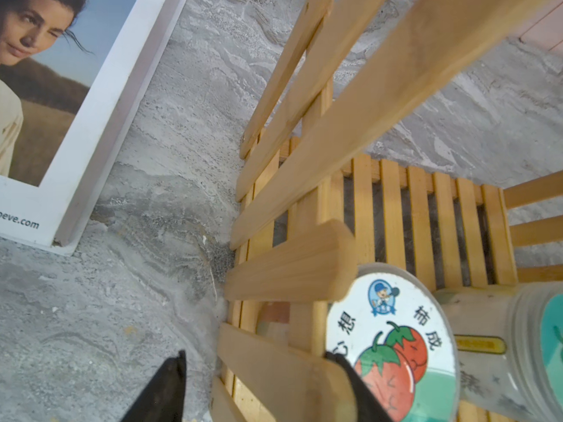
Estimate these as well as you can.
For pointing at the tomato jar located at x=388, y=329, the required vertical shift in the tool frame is down.
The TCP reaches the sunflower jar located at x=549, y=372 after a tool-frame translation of 0.159 meters to the right, 0.058 meters down and 0.037 meters forward.
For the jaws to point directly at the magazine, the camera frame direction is up.
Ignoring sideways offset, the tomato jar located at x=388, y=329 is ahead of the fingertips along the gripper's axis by 0.035 meters.
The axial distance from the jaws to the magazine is 0.160 meters.
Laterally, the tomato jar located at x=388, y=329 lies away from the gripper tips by 0.064 meters to the right.
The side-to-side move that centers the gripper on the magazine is 0.165 meters to the left.
